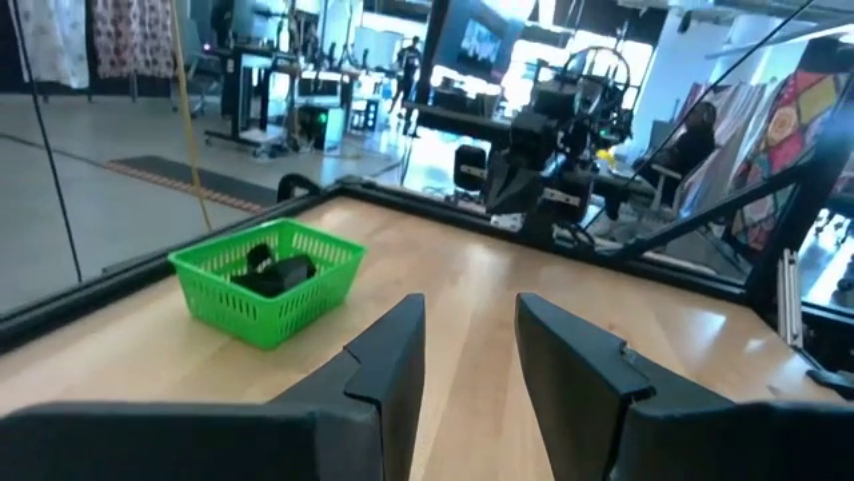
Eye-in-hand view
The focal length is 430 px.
1. Tell me if the green basket near (262, 319) is further right than the fingers. Yes or no?
no
2. Estimate how much forward motion is left before the fingertips draw even with the green basket near (262, 319). Use inches. Leave out the unit.
8.8
3. Would you say the end effector should go up or down, in its camera view, to point directly at the green basket near (262, 319)?
down
